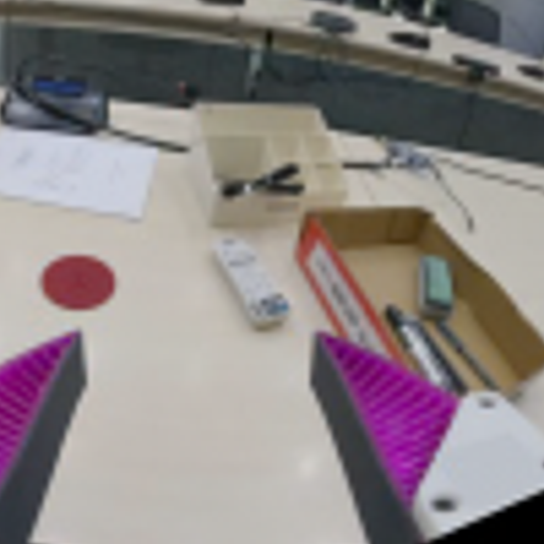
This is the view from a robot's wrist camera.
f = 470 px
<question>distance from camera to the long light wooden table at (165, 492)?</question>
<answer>Around 15.1 inches.</answer>
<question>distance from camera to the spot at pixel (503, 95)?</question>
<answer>Around 81.4 inches.</answer>
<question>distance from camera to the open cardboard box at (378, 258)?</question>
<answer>Around 28.1 inches.</answer>
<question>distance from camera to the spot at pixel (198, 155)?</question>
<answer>Around 27.4 inches.</answer>
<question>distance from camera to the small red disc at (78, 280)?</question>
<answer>Around 21.3 inches.</answer>
